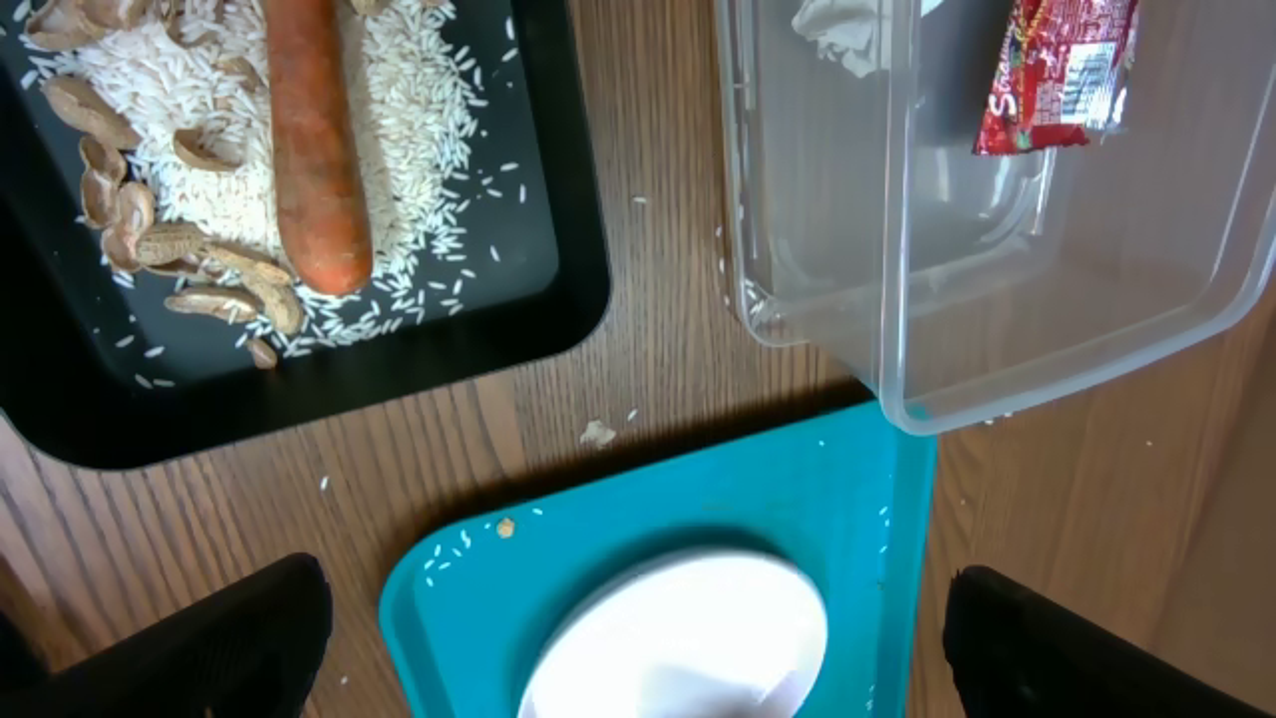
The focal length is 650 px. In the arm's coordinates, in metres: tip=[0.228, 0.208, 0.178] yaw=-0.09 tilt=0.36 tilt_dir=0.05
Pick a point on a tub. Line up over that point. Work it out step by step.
Tub: pixel (1037, 359)
Where the gripper would land: (474, 272)
Error right in the picture ≈ 0.199 m
Error up in the picture ≈ -0.029 m
Picture right, in the arm's axes = (cos(yaw), sin(yaw)) = (cos(-0.09), sin(-0.09)) = (0.996, -0.090)
Picture up, in the arm's axes = (-sin(yaw), cos(yaw)) = (0.090, 0.996)
Move = error right * picture right + error up * picture up = 0.199 * (0.996, -0.090) + (-0.029) * (0.090, 0.996) = (0.196, -0.047) m
Target = tip + move = (0.228, 0.208) + (0.196, -0.047) = (0.424, 0.161) m
Length of the move = sqrt(0.196^2 + (-0.047)^2) = 0.202 m
Lined up already (within 0.02 m)? 0.202 >= 0.02, so no
